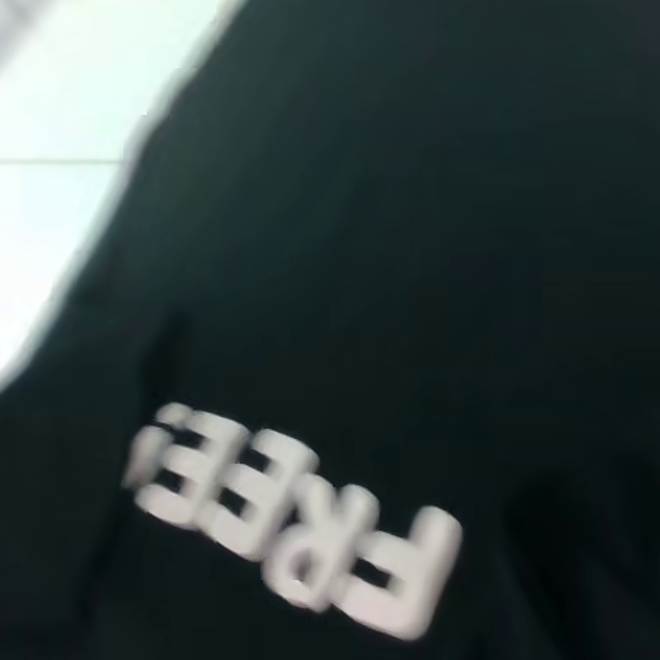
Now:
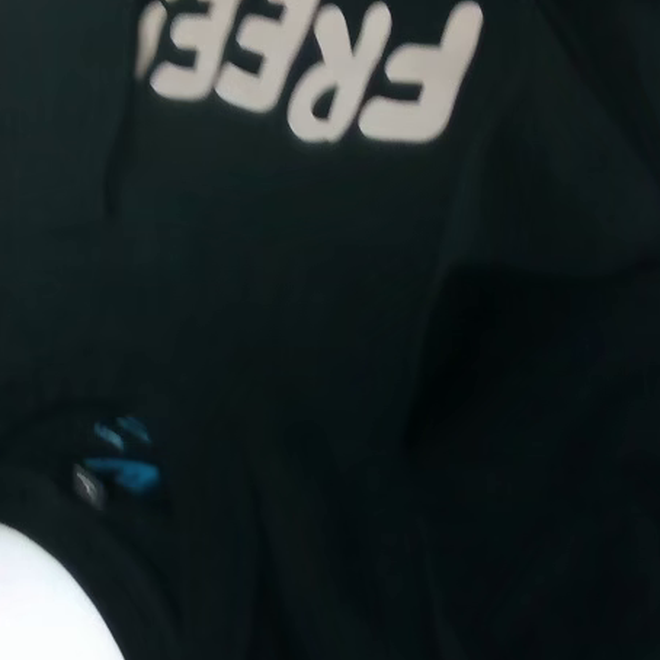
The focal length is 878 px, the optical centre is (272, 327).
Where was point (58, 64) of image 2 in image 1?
[51, 458]
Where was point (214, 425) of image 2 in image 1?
out of view
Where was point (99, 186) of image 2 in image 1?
[69, 596]
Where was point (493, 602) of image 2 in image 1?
out of view
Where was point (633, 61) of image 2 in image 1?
[594, 612]
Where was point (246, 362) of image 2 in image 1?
out of view
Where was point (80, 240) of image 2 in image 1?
[39, 652]
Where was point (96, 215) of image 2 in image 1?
[61, 628]
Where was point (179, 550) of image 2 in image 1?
out of view
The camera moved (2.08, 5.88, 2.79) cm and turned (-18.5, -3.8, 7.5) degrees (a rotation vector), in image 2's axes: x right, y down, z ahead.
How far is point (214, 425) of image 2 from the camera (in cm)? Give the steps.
Same point in image 1: out of view, so can't triangulate
Depth by eye ≈ 31.3 cm
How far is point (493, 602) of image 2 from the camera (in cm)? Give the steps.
Same point in image 1: out of view, so can't triangulate
Depth by eye ≈ 23.5 cm
